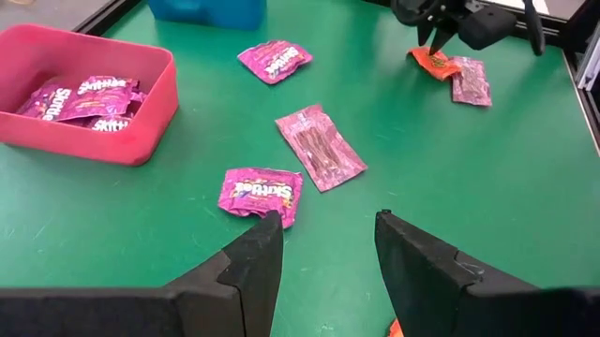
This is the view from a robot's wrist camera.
Roughly how far is the spot at pixel <97, 155> from the spot at pixel <280, 154> in the actual scene?
=> roughly 0.190 m
Who's farther from the camera here, the spot at pixel <246, 271> or the spot at pixel <280, 154>?
=> The spot at pixel <280, 154> is further away.
How much is the distance from the spot at pixel <217, 150> to the spot at pixel <246, 271>?
=> About 0.299 m apart.
Estimate the distance between the camera and the spot at pixel <338, 188>.
=> Depth: 0.334 m.
Can you estimate how far the spot at pixel <386, 233> is from the spot at pixel <243, 119>?
=> Looks like 0.310 m.
From where the camera stands, is the spot at pixel <386, 233> or the spot at pixel <217, 150> closer?
=> The spot at pixel <386, 233> sits closer.
Please tell me the depth of the spot at pixel <243, 119> as seen from the camera.
=> The depth is 0.375 m.
Quick one: depth of the spot at pixel <97, 155>?
=> Roughly 0.307 m.
